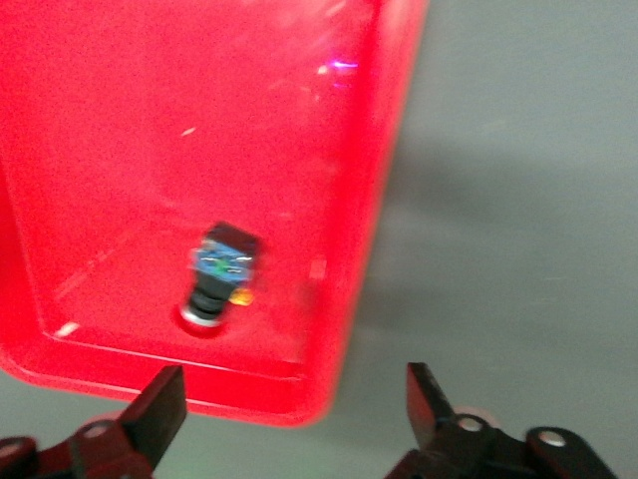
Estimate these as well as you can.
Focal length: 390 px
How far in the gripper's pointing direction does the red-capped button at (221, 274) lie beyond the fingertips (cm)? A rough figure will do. Depth-wise, along the approach, the red-capped button at (221, 274) lies in front of the fingers by 8 cm.
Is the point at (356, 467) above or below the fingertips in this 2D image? The point at (356, 467) appears below the fingertips in the 2D image.
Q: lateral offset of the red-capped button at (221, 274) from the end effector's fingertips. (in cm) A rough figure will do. Relative to the jaws, the side-to-side position of the red-capped button at (221, 274) is 5 cm left.
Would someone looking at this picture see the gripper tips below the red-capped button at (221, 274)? Yes.
